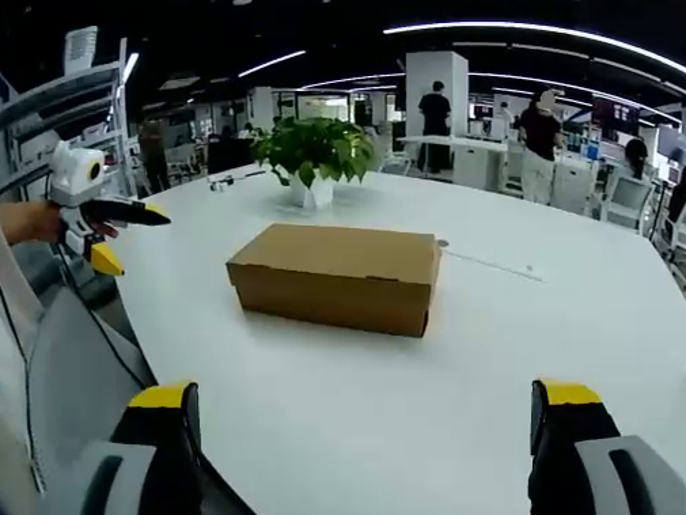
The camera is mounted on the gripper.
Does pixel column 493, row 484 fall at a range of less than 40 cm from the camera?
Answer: yes
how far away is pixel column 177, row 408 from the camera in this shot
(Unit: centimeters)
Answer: 7.7
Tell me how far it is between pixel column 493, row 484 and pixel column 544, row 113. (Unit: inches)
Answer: 110.7
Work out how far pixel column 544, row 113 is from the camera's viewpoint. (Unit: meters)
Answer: 1.866
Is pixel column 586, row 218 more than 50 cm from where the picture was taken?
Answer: yes
